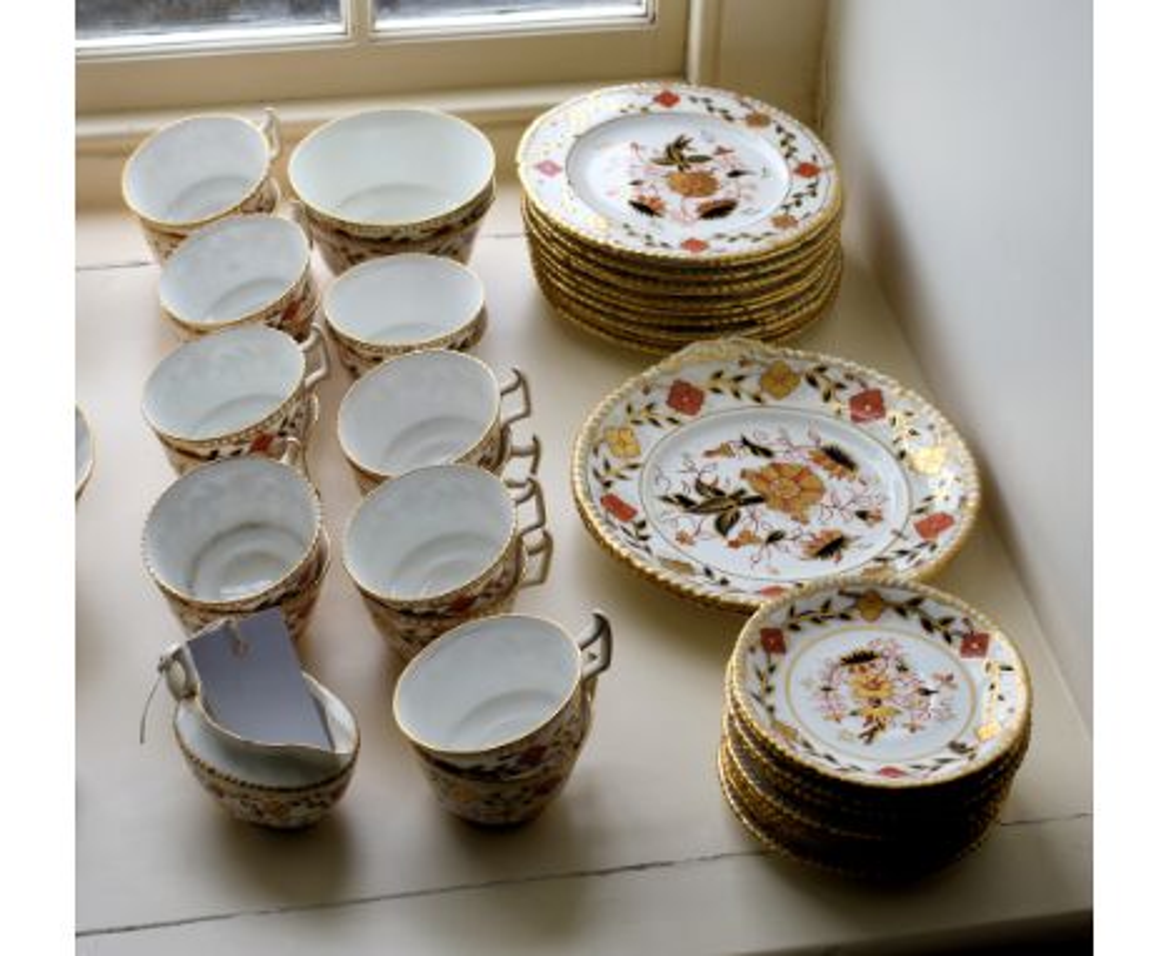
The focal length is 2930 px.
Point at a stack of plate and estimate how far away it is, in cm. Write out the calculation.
Location: (681, 216)
Endpoints: (521, 183), (839, 249)
Size in the image = sqrt((839 - 521)**2 + (249 - 183)**2) = 325 px
Actual size ~ 17.9 cm
Distance = focal length * actual size / size in the image = 2930 * 17.9 / 325 = 161.4 cm
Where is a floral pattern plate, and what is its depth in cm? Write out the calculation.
Location: (769, 474)
Endpoints: (574, 464), (974, 484)
Size in the image = sqrt((974 - 574)**2 + (484 - 464)**2) = 400 px
Actual size ~ 20.8 cm
Distance = focal length * actual size / size in the image = 2930 * 20.8 / 400 = 152.4 cm
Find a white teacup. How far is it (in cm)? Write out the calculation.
Location: (429, 416)
Endpoints: (339, 426), (531, 406)
Size in the image = sqrt((531 - 339)**2 + (426 - 406)**2) = 193 px
Actual size ~ 10.1 cm
Distance = focal length * actual size / size in the image = 2930 * 10.1 / 193 = 153.3 cm
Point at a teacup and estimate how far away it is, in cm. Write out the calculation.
Location: (501, 711)
Endpoints: (436, 794), (596, 611)
Size in the image = sqrt((596 - 436)**2 + (794 - 611)**2) = 243 px
Actual size ~ 11.5 cm
Distance = focal length * actual size / size in the image = 2930 * 11.5 / 243 = 138.7 cm
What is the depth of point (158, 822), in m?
1.376
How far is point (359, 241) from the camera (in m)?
1.598
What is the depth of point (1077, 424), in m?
1.389
